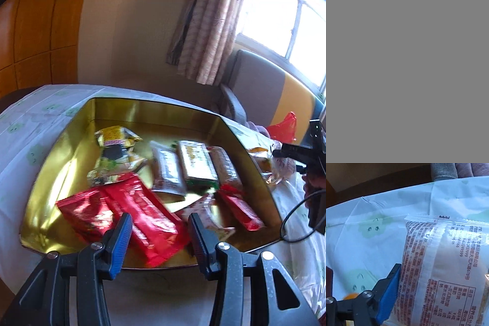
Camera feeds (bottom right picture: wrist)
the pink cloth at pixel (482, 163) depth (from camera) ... 29.3 cm
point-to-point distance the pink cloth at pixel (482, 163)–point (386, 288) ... 38.2 cm
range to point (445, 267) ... 9.0 cm
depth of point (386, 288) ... 8.7 cm
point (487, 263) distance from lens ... 8.0 cm
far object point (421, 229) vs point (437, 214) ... Point (437, 214)
